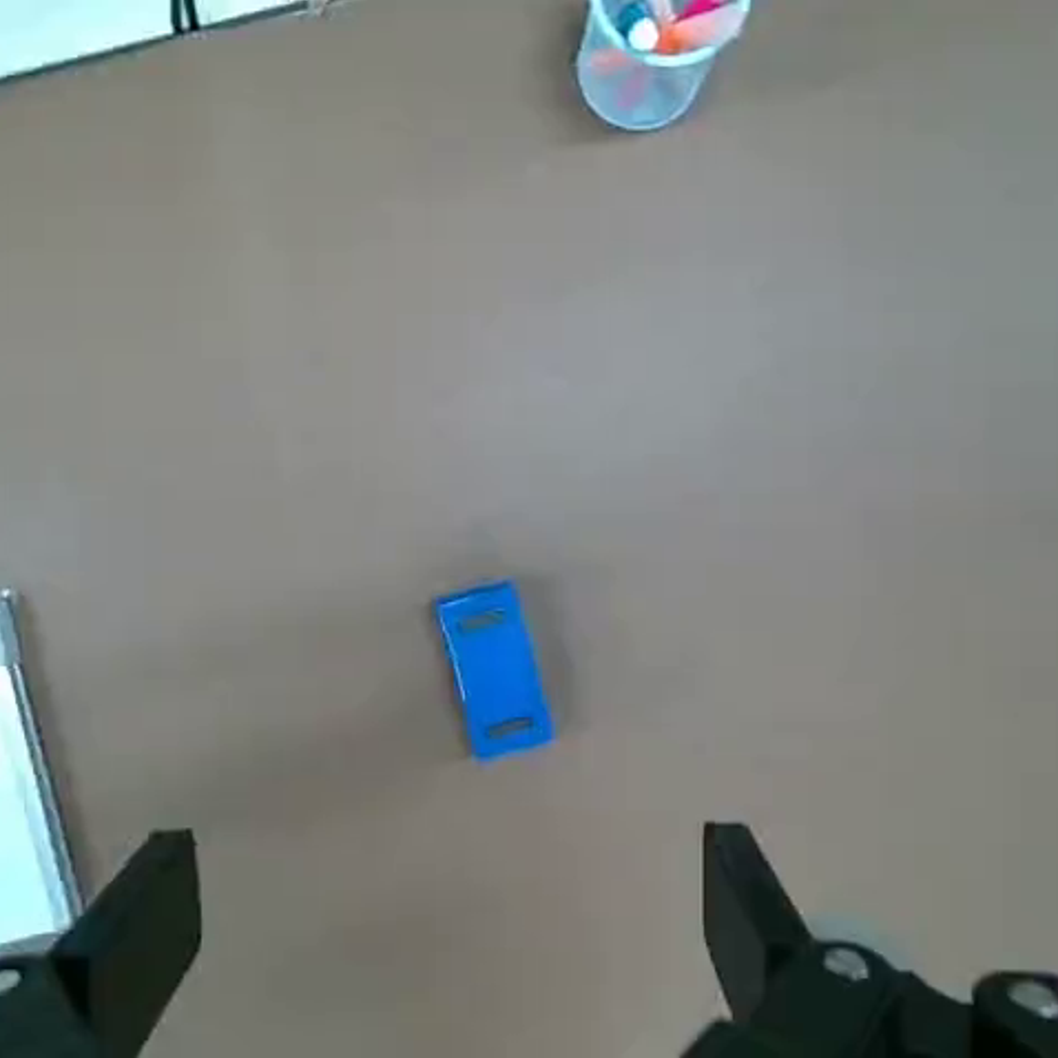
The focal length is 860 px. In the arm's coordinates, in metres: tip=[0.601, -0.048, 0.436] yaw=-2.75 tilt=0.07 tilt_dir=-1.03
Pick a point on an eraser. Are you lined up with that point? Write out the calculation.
Eraser: at (496, 667)
Going straight down, the gripper lands at: (502, 588)
Gap right in the image ≈ -0.004 m
Gap up in the image ≈ -0.051 m
Image right, in the arm's axes = (cos(yaw), sin(yaw)) = (cos(-2.75), sin(-2.75)) = (-0.924, -0.382)
Image up, in the arm's axes = (-sin(yaw), cos(yaw)) = (0.382, -0.924)
Move = gap right · image right + gap up · image up = -0.004 · (-0.924, -0.382) + (-0.051) · (0.382, -0.924) = (-0.016, 0.049) m
Target = tip + move = (0.601, -0.048) + (-0.016, 0.049) = (0.585, 0.001) m
Length of the move = √((-0.016)² + 0.049²) = 0.052 m
Lined up (within 0.02 m)? 0.052 ≥ 0.02, so no
